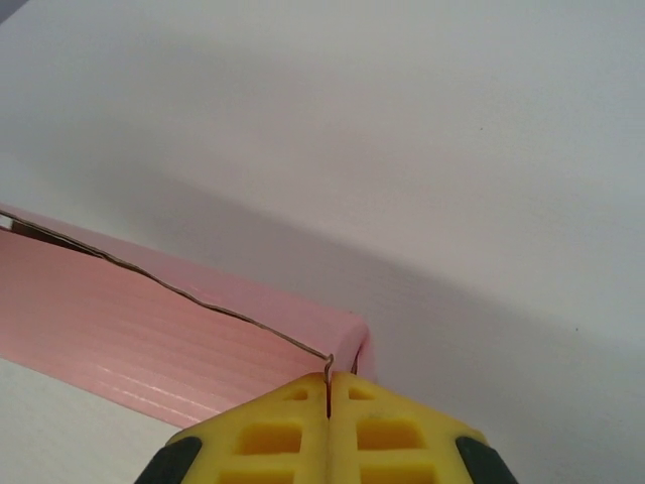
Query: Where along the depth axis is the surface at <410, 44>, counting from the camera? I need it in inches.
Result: 12.6in
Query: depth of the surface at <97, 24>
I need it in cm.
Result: 43.3cm
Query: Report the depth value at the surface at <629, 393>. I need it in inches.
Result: 7.0in
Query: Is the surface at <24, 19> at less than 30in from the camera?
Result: yes
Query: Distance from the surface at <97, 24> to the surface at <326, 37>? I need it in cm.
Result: 27.5cm
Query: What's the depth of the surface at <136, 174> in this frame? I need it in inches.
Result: 12.1in
